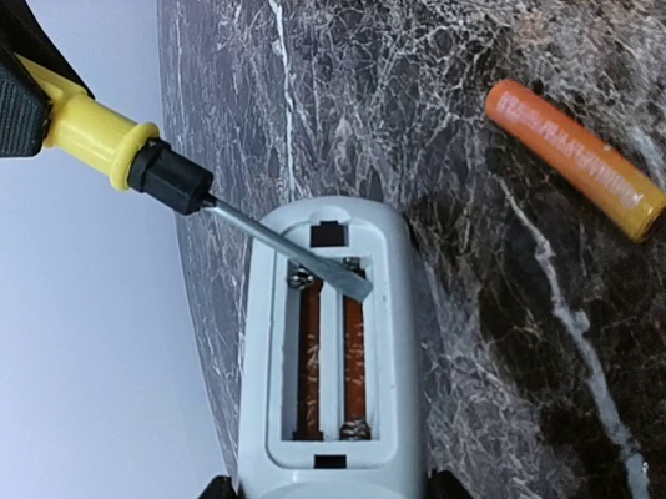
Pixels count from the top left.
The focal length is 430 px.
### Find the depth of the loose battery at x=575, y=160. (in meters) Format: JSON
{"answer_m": 0.070}

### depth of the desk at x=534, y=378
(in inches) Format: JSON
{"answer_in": 3.6}

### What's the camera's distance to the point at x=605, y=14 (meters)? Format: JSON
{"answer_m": 0.063}

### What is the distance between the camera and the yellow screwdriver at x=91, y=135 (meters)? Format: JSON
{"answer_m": 0.089}

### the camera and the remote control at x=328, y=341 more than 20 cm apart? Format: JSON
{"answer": false}

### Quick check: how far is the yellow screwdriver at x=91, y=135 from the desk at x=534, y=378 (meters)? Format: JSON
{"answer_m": 0.121}

